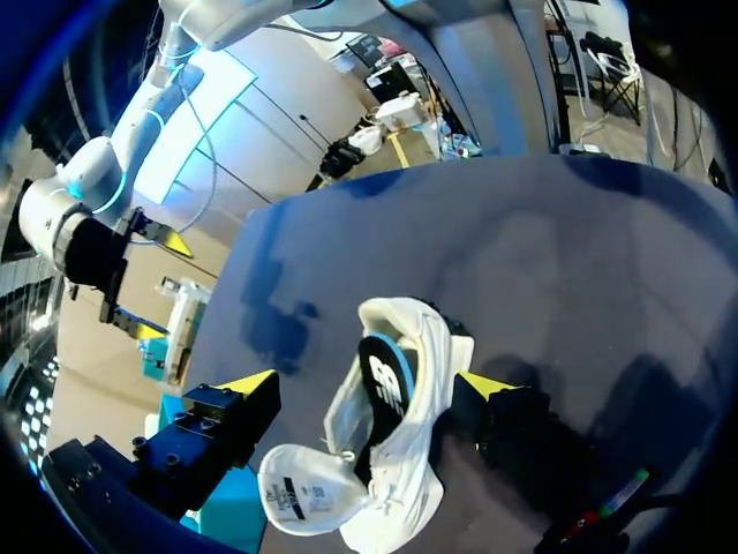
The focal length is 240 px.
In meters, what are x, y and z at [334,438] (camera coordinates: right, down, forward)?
(-0.026, 0.124, 0.165)

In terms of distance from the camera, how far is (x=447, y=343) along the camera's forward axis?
202 mm

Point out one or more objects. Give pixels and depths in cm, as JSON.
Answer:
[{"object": "shoe", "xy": [385, 444], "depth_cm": 13.4}]

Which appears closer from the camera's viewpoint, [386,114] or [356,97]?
[386,114]

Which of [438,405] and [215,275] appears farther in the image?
[215,275]

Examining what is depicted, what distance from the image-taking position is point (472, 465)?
0.575ft

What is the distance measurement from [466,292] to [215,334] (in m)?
0.692

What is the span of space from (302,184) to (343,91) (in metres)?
1.229

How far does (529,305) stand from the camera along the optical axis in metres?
0.214

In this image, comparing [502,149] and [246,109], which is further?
[246,109]

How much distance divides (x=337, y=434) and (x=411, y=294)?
193 millimetres

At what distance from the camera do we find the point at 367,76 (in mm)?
1775

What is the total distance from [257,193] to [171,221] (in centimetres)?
81.8

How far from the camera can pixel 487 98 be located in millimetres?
418

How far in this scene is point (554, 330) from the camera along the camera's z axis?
188mm

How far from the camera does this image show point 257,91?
1.552 meters

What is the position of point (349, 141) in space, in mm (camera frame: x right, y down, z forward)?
(-166, -1362, 2075)

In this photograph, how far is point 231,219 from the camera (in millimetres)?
1818
